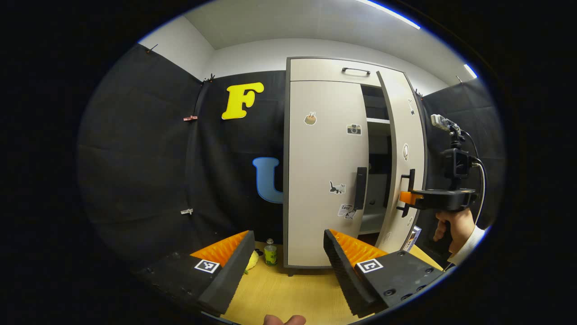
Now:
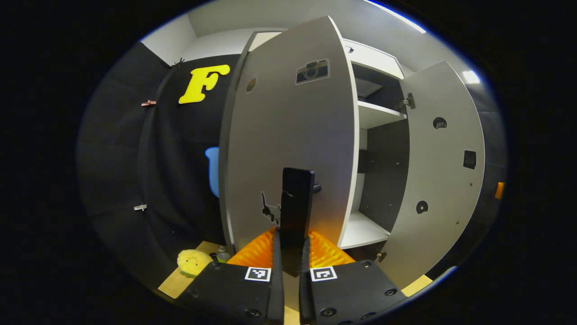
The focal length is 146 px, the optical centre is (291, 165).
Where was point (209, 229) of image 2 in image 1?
[254, 229]
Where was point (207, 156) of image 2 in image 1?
[254, 165]
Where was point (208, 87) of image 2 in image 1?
[248, 105]
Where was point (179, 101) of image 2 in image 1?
[222, 117]
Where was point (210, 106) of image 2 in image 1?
[251, 120]
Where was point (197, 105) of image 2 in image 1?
[240, 120]
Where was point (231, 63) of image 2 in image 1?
[263, 81]
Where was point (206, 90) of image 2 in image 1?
[246, 107]
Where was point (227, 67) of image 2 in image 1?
[261, 84]
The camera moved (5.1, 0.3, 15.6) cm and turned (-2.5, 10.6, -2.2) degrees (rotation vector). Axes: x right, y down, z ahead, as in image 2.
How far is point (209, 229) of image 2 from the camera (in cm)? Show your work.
Same point in image 1: (254, 229)
Lens distortion: too large to triangulate
Estimated depth ~ 70.8 cm
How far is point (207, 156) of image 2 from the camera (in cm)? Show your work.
Same point in image 1: (254, 165)
Lens distortion: too large to triangulate
Estimated depth ~ 65.7 cm
